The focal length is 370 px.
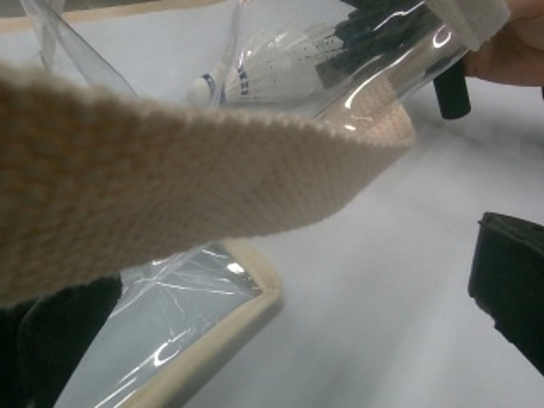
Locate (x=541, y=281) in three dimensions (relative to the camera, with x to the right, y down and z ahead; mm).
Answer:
(52, 15, 73)

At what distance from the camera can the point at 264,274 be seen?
0.18m

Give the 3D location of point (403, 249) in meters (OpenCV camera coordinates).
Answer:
(0.077, 0.026, 0.218)

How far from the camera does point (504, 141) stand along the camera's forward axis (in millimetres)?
341

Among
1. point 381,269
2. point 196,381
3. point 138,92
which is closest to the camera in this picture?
point 196,381

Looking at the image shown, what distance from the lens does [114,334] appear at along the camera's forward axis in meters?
0.15

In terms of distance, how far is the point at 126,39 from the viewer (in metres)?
0.39

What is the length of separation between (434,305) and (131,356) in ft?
0.48

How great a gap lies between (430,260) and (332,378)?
9.8 centimetres

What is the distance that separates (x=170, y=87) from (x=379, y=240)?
0.23 m

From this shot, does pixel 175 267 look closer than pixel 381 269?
Yes

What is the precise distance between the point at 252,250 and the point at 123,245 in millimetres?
159

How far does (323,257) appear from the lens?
0.663ft

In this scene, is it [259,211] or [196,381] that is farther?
[196,381]

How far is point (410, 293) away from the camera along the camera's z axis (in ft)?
0.64

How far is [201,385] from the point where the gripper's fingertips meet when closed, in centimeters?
7.5

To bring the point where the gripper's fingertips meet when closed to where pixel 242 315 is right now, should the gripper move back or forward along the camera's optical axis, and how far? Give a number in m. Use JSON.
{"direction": "forward", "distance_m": 0.043}

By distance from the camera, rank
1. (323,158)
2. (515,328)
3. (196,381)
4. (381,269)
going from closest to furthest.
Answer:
(323,158) < (515,328) < (196,381) < (381,269)

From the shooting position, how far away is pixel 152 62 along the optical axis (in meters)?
0.36

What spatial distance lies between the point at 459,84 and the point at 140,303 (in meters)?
0.30

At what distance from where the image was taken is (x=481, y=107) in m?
0.39

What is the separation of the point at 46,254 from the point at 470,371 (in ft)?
0.61

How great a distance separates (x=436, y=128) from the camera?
33.8 centimetres

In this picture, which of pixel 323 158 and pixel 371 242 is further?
pixel 371 242

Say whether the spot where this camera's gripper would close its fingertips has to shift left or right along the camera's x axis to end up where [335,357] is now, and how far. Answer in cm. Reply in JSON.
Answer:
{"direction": "right", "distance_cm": 2.3}

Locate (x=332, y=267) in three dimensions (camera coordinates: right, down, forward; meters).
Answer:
(0.032, 0.034, 0.198)

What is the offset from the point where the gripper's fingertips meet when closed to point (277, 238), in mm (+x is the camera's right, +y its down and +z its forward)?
(-2, 12, 94)
